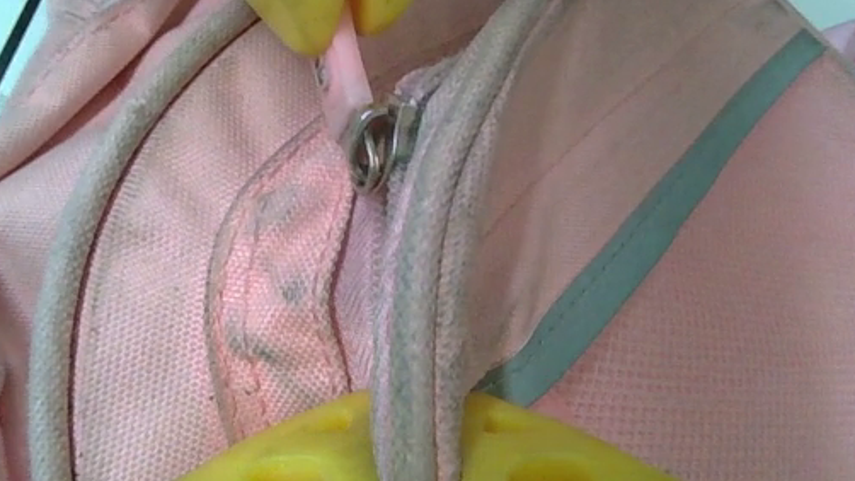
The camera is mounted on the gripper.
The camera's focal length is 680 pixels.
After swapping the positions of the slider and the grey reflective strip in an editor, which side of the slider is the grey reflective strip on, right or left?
left

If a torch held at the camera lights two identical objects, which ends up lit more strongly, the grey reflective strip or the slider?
the slider

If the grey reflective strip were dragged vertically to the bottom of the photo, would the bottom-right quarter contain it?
yes

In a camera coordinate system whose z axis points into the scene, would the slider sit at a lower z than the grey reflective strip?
yes

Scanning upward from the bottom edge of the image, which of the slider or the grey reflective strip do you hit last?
the slider

